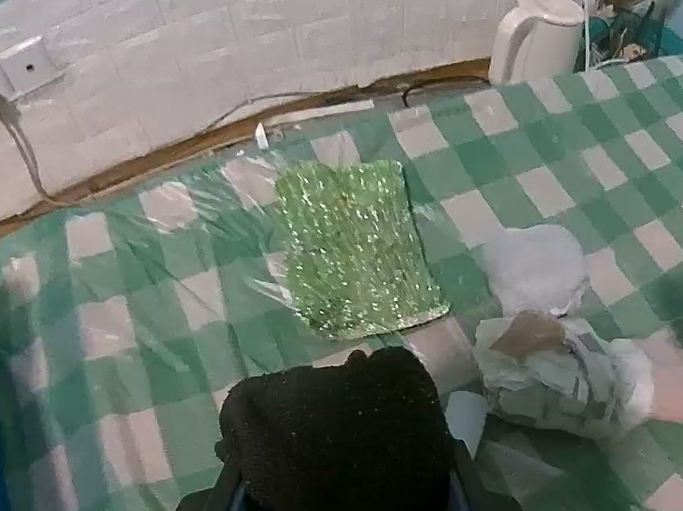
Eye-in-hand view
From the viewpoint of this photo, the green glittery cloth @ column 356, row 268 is 25.4 cm away.
